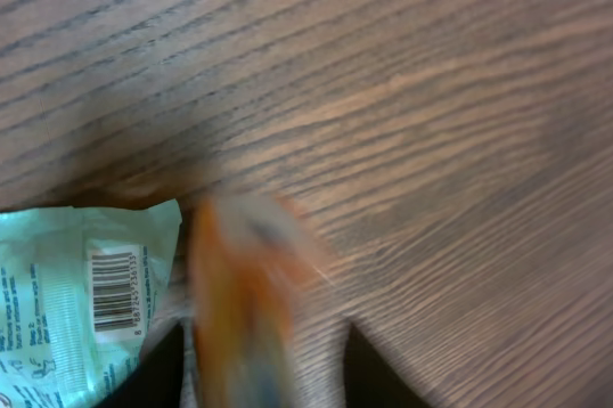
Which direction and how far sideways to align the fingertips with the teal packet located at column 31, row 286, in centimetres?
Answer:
left: 6.7 centimetres
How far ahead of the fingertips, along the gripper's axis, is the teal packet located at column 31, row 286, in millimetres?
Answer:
roughly 17 millimetres
